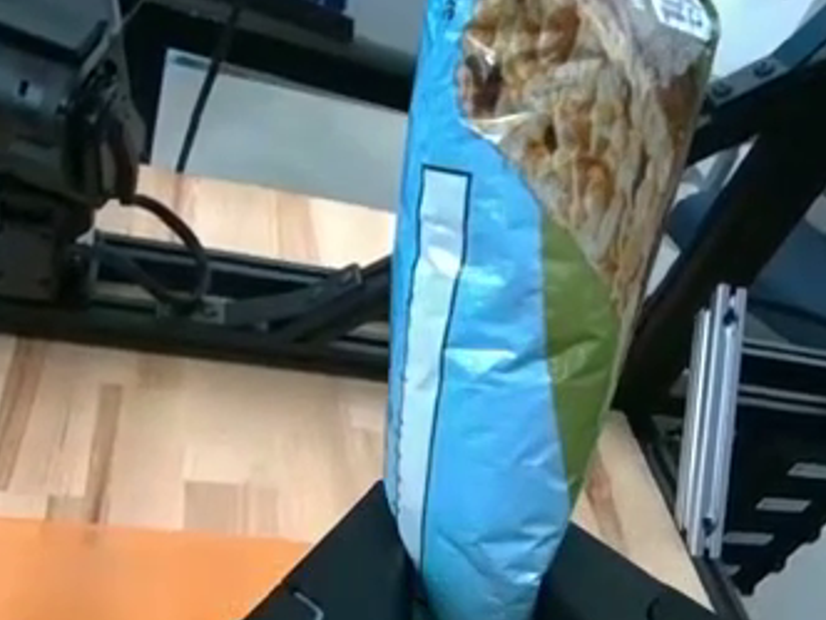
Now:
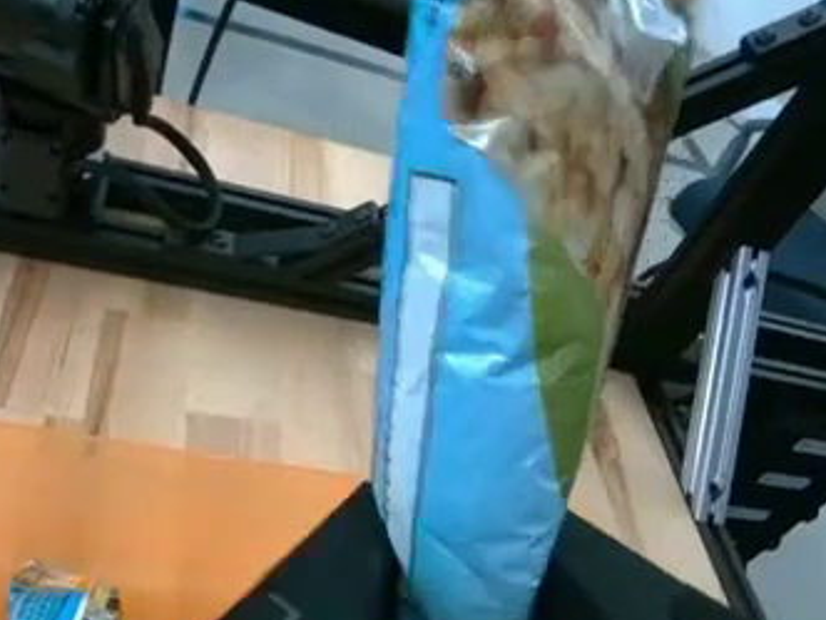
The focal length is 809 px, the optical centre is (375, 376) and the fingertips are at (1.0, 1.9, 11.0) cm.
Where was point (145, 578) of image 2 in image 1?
out of view
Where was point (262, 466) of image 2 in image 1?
[256, 540]
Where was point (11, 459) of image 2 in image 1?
[14, 549]
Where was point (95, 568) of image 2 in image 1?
out of view
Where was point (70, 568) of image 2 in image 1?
out of view
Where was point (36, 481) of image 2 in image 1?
[39, 568]
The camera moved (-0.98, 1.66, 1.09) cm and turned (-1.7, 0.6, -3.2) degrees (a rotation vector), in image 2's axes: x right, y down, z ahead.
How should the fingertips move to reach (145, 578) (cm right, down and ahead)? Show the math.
Match in image 1: out of view, so can't triangulate
Depth by eye ≈ 29.0 cm
Right of the camera = (x − centre x) × depth / focal length = (145 − 375) × 29.0 / 809 = -8.2 cm
Down from the camera = (y − centre y) × depth / focal length = (578 − 376) × 29.0 / 809 = 7.2 cm
Offset = (right, down, depth) − fingertips = (-8.2, 7.2, 29.0) − (1.0, 1.9, 11.0) = (-9.2, 5.3, 18.0) cm
Between the fingers? no
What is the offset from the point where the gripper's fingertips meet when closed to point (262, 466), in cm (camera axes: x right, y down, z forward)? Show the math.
Match in image 1: (256, 540)
Lens distortion: small
Without the rotation = (256, 540) rotated by (1.7, -0.6, 3.2) degrees = (240, 508)
Shift in y = 508 − 466 = 42 px
Pixels from centre = 508 − 376 = 132 px
Depth = (focal length × move down − pixels from centre × move ahead) / shift = (809 × 1.66 − 132 × 1.09) / 42 = (1342.94 − 143.88) / 42 = 1199.06 / 42 = 28.5 cm
Right of the camera = (x − centre x) × depth / focal length = (262 − 375) × 28.5 / 809 = -4.0 cm
Down from the camera = (y − centre y) × depth / focal length = (466 − 376) × 28.5 / 809 = 3.2 cm
Offset = (right, down, depth) − fingertips = (-4.0, 3.2, 28.5) − (1.0, 1.9, 11.0) = (-5.0, 1.3, 17.5) cm
Between the fingers? no
